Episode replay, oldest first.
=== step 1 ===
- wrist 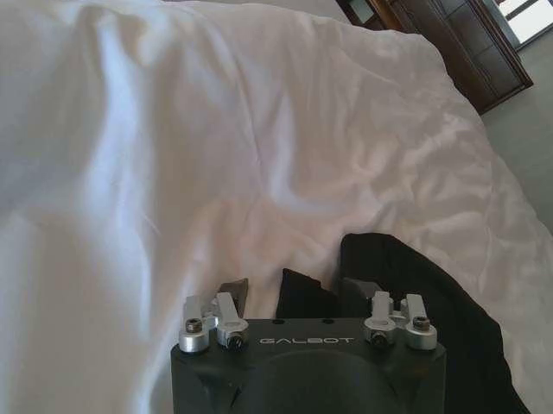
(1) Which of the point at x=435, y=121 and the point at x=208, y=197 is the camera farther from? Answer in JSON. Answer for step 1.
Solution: {"estimate": "point at x=435, y=121"}
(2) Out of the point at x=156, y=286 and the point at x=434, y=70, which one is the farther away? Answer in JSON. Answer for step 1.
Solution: {"estimate": "point at x=434, y=70"}
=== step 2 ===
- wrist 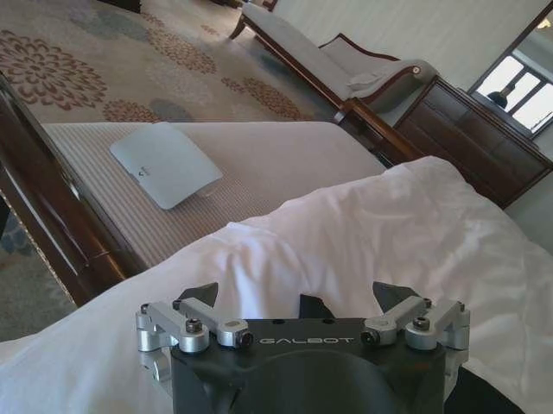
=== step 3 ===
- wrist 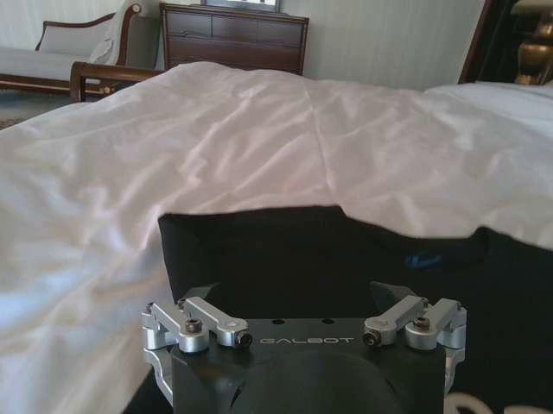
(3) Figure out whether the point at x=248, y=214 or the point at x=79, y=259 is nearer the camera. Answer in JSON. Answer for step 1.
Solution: {"estimate": "point at x=79, y=259"}
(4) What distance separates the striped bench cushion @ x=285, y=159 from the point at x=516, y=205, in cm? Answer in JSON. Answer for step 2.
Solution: {"estimate_cm": 287.5}
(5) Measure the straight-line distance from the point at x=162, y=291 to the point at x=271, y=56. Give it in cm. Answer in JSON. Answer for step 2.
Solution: {"estimate_cm": 391.9}
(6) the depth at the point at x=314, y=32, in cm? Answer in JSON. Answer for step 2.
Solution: {"estimate_cm": 369.9}
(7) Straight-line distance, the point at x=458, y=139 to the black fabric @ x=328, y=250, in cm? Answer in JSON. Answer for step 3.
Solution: {"estimate_cm": 56.8}
